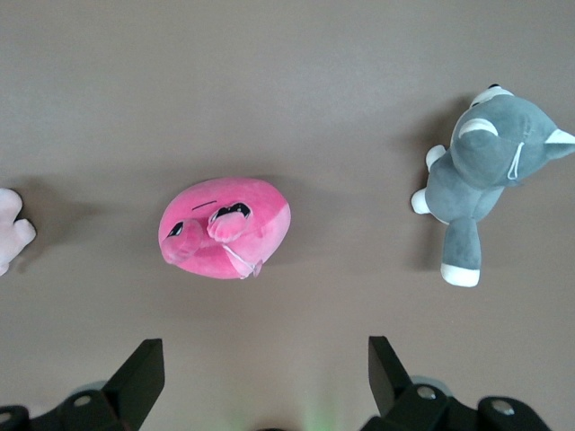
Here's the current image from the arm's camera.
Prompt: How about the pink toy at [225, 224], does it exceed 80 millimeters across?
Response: Yes

